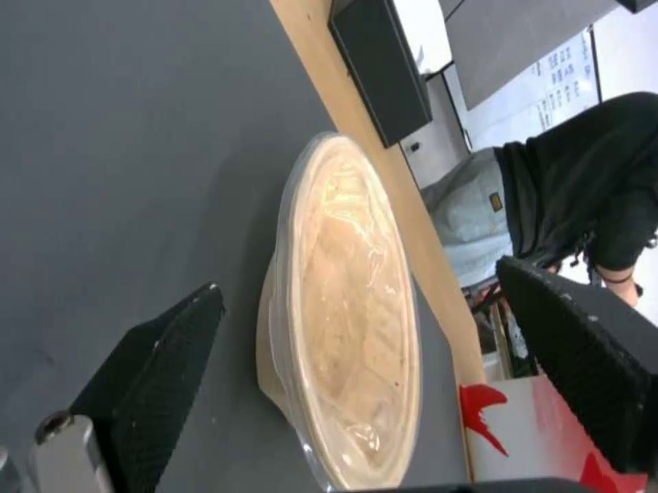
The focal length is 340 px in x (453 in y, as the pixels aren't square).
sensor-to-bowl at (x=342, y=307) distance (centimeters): 25.6
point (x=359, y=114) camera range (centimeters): 52.4
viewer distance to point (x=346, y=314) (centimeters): 25.7
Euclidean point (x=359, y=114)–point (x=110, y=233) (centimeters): 43.4
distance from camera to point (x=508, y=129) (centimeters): 239.8
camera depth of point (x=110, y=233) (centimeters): 14.6
